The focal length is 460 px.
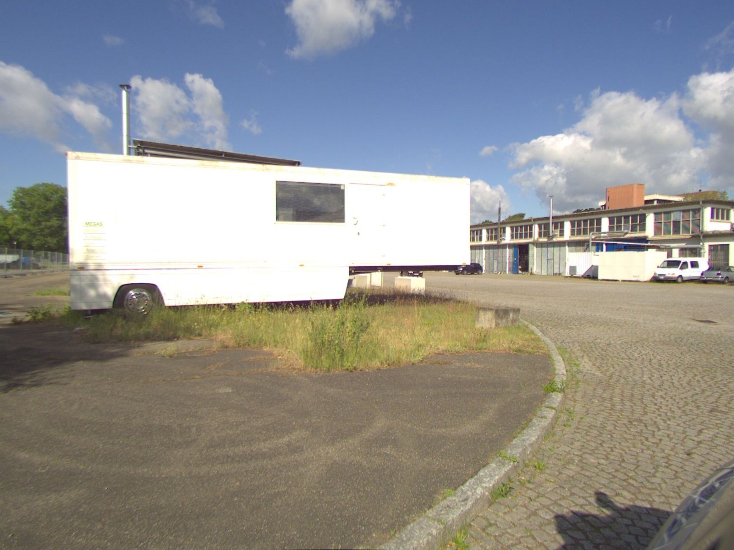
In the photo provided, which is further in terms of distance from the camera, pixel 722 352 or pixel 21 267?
pixel 21 267

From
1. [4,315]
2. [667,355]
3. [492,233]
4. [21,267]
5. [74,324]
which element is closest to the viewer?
[667,355]

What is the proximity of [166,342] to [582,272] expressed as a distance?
50452 millimetres

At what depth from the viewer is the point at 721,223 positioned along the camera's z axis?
1770 inches

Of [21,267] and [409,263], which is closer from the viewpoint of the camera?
[409,263]

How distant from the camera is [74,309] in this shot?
369 inches

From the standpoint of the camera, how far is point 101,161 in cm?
955

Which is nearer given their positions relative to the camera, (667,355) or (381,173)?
(667,355)

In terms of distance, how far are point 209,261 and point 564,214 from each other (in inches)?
2178

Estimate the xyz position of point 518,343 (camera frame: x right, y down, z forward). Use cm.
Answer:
(267, 117, 830)

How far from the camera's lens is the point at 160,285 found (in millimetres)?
10087

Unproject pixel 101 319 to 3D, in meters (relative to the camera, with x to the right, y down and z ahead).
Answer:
(-5.70, 0.93, 9.41)

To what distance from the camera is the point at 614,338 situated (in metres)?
9.76

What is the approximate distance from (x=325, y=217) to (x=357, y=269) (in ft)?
7.61

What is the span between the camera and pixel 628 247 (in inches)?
2017

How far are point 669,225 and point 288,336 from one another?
168ft

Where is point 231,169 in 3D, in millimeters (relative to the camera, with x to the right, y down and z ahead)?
(-3249, -2433, 10677)

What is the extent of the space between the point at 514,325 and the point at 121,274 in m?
8.41

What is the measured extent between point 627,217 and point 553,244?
990 cm

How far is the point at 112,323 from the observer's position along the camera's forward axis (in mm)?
9310

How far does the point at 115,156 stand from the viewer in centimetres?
966

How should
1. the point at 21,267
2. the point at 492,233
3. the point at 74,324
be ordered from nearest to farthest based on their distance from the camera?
the point at 74,324 < the point at 21,267 < the point at 492,233

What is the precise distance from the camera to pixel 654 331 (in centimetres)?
1108
